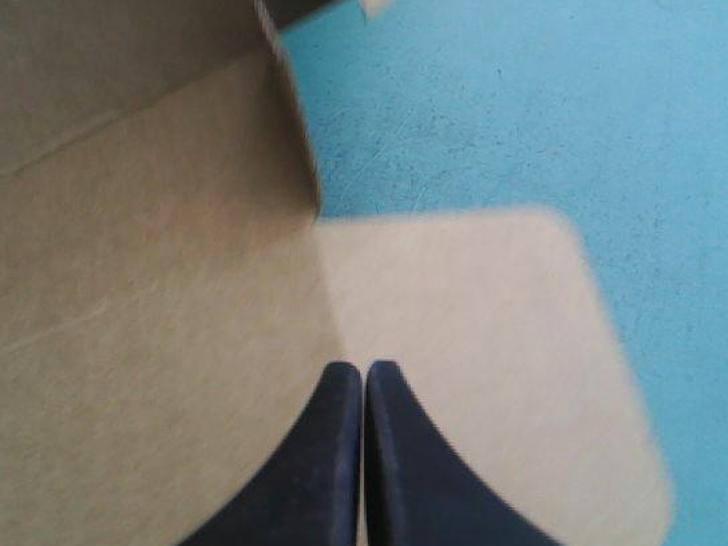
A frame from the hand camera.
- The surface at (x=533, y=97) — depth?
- ~49.0 cm
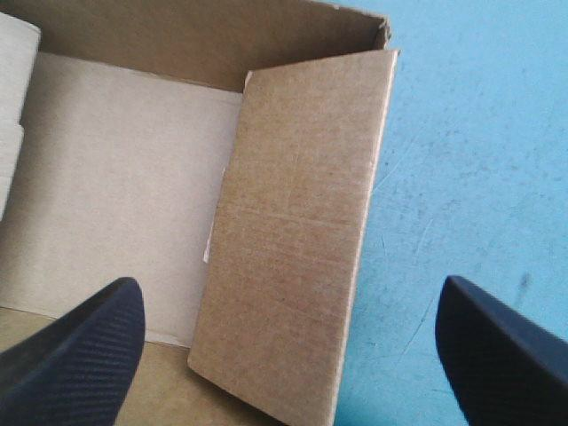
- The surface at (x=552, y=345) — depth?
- ~8.4 cm
